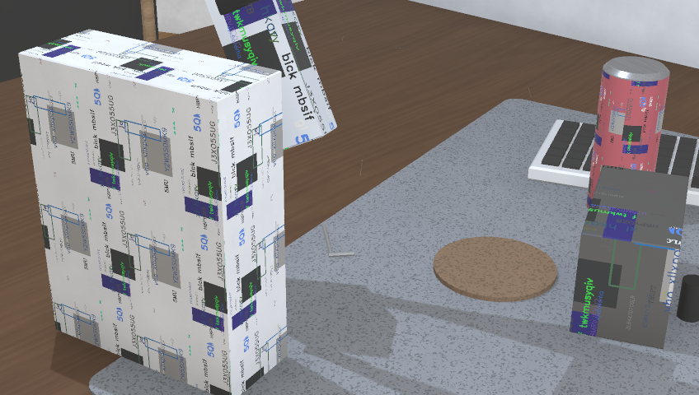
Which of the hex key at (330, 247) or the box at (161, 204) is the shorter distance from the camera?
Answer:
box
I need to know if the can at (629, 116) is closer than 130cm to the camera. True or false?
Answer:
True
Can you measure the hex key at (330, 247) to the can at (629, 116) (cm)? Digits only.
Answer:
26.4
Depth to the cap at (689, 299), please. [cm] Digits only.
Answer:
73.4
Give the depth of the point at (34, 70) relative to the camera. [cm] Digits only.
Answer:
63.5
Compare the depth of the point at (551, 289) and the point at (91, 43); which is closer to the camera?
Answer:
point at (91, 43)
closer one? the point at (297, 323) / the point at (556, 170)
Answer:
point at (297, 323)
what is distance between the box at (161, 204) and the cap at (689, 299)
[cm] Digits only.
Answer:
37.8
